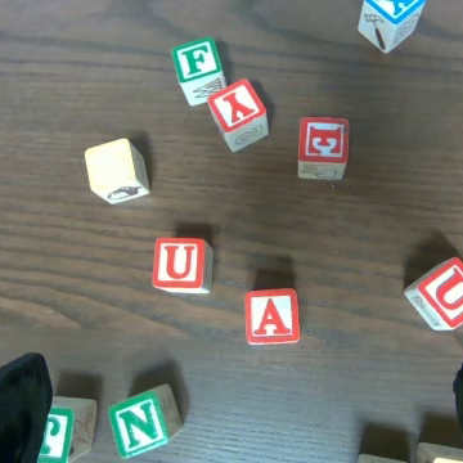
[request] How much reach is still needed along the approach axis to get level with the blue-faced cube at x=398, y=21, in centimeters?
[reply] approximately 23.6 centimeters
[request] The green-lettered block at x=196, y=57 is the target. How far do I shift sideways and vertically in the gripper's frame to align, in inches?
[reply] 1.4 inches to the left and 2.2 inches up
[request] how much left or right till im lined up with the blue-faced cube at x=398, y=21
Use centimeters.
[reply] 9.9 centimeters to the right
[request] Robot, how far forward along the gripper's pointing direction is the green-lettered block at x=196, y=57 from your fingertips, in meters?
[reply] approximately 0.236 meters
